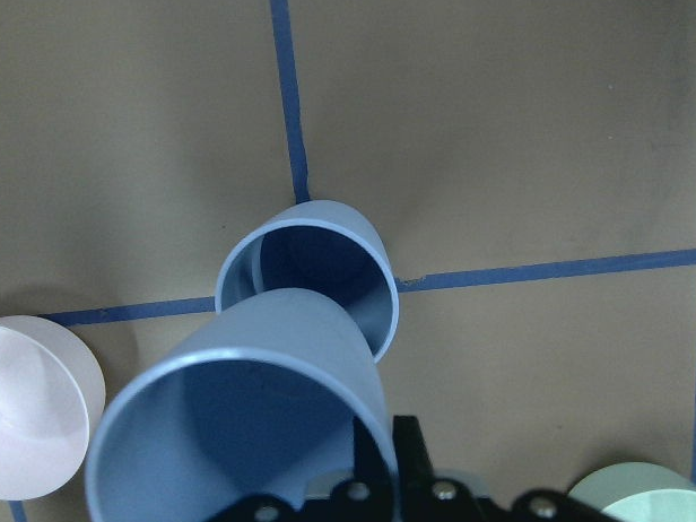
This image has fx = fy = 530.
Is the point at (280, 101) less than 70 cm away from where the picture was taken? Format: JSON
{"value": true}
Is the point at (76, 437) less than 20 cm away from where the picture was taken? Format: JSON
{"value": false}
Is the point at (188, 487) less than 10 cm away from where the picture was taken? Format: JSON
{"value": false}
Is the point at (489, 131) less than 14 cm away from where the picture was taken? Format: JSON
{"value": false}
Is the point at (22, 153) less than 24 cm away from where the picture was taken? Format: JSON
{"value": false}
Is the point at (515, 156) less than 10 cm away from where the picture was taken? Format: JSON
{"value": false}
